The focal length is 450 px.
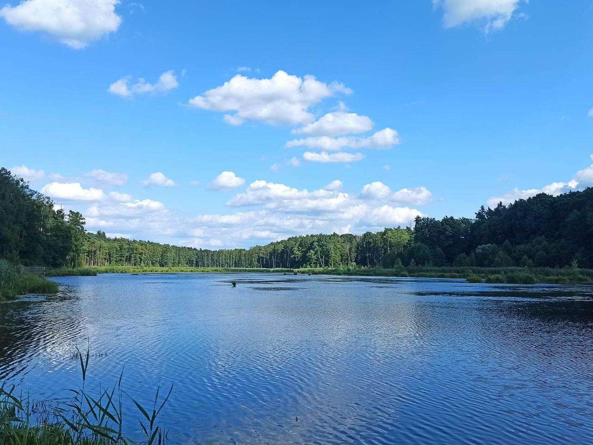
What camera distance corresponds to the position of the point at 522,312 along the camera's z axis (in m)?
34.3

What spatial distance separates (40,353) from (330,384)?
39.9ft

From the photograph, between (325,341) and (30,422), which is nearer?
(30,422)

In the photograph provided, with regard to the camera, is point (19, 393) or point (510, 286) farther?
point (510, 286)

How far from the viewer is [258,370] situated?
654 inches

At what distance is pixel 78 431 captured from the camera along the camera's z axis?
815 centimetres

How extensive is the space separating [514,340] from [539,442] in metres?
13.8

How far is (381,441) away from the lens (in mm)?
10203

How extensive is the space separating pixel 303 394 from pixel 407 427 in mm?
3708

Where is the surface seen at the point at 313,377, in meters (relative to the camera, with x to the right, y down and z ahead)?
(0.61, 5.42, 15.73)

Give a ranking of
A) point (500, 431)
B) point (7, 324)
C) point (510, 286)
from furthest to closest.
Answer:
point (510, 286), point (7, 324), point (500, 431)

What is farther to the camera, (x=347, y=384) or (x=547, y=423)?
(x=347, y=384)

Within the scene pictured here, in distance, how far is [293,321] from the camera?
3020cm

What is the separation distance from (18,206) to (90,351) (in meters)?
72.3

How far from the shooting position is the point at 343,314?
33688 millimetres

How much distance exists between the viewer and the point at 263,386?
47.7ft

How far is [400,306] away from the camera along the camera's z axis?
3991 cm

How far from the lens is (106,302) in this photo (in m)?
41.8

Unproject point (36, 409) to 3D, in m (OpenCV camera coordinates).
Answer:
(-6.70, 4.81, 11.59)

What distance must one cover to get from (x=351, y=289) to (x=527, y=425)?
5170 centimetres

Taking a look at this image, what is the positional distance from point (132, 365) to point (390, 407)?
9.97 meters

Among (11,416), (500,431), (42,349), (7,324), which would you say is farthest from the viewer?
(7,324)

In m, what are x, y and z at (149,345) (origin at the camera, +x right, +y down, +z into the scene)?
(-6.86, 5.75, 20.98)
